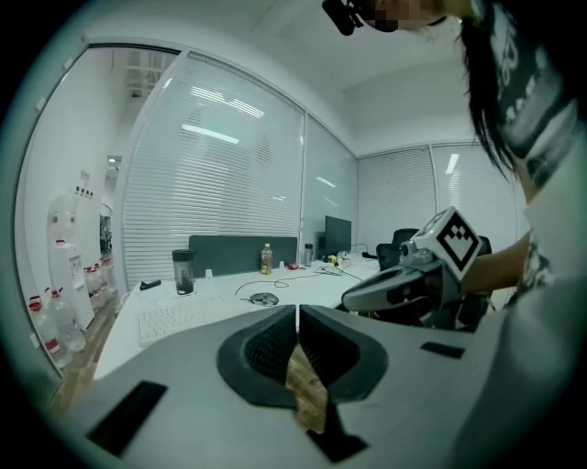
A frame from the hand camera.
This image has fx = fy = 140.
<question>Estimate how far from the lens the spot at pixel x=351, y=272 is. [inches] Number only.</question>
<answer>40.9</answer>
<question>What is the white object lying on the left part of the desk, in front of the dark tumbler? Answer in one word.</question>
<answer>Keyboard</answer>
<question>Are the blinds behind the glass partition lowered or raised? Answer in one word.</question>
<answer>Lowered</answer>
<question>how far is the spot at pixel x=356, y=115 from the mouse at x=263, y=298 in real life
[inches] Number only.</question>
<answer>126.5</answer>
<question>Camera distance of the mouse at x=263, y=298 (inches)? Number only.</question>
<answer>20.6</answer>
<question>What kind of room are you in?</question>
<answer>An office</answer>
